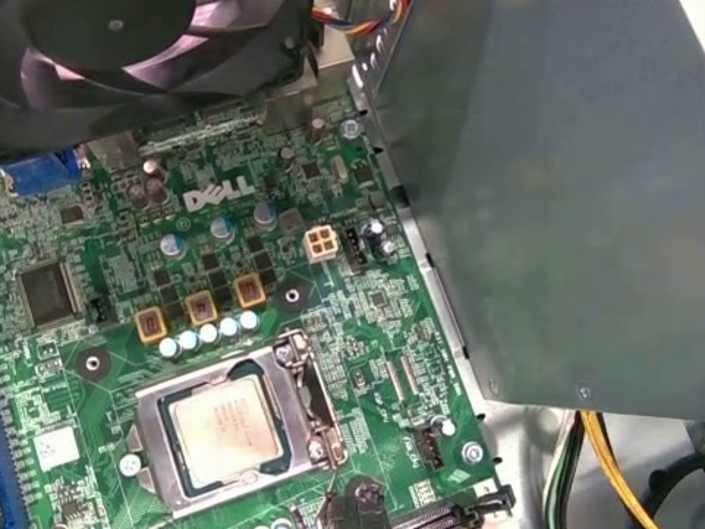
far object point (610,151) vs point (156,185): Point (156,185).
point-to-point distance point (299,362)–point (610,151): 128 millimetres.
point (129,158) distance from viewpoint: 207 millimetres.
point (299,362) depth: 208 millimetres.
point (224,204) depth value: 220 millimetres.
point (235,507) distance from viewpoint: 199 millimetres.
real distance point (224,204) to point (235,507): 111 millimetres.
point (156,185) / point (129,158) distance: 14 millimetres.
